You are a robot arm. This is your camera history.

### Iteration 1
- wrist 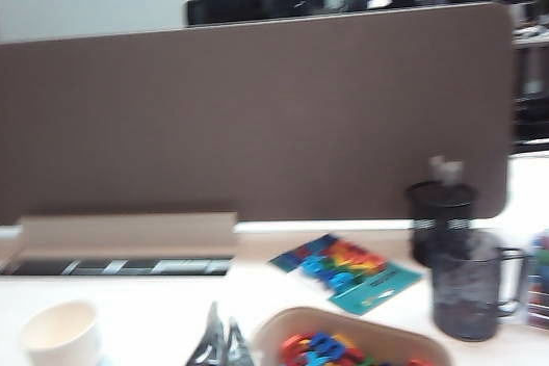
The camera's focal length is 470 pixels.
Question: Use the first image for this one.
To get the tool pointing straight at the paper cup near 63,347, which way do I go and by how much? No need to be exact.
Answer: Left 7 inches / down 11 inches.


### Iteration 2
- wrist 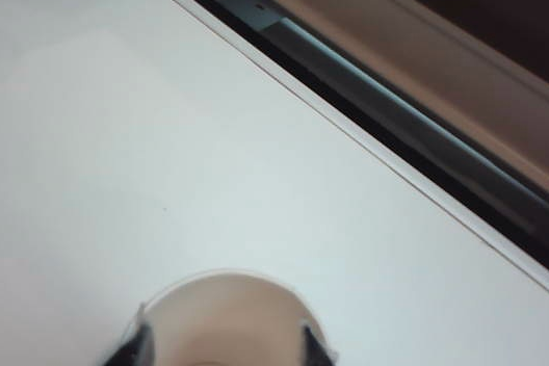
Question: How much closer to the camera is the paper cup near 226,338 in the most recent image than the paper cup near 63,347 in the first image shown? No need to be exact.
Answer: 8 inches.

